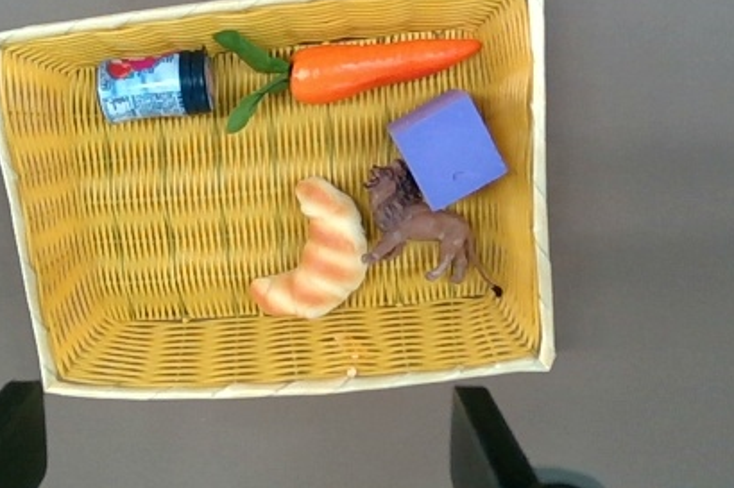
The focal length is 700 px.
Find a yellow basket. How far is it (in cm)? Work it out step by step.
Location: (11, 165)
Edges: (15, 226), (545, 165)
Size in the image = sqrt((545 - 15)^2 + (226 - 165)^2) = 533 px
True size: about 38.3 cm
Depth = focal length * true size / size in the image = 700 * 38.3 / 533 = 50.3 cm
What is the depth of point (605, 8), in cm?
51.9
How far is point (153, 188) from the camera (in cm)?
56.0
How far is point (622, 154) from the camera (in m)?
0.537
